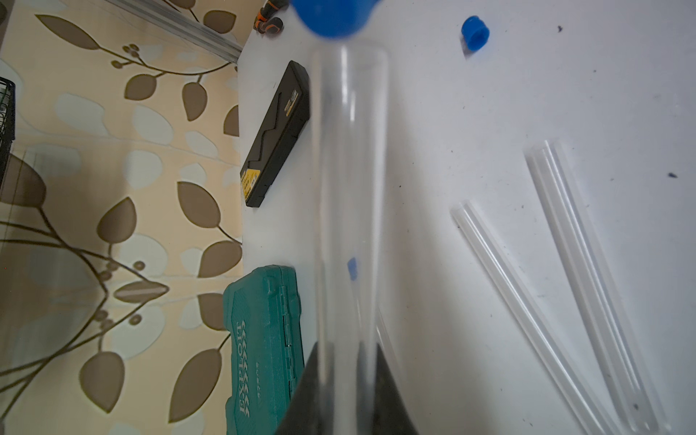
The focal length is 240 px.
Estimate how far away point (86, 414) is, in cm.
36.2
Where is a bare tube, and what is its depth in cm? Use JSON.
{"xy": [342, 381], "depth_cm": 7.2}
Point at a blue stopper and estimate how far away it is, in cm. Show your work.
Location: (475, 30)
Endpoints: (465, 20), (483, 46)
Span in pixels = sqrt((483 - 465)^2 + (46 - 20)^2) = 32 px
Actual span ≈ 2.3 cm
Depth = focal length * actual span / span in pixels = 240 * 2.3 / 32 = 17.2 cm
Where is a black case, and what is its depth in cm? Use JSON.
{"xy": [286, 118], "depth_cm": 36.9}
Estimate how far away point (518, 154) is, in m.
0.166
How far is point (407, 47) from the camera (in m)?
0.241
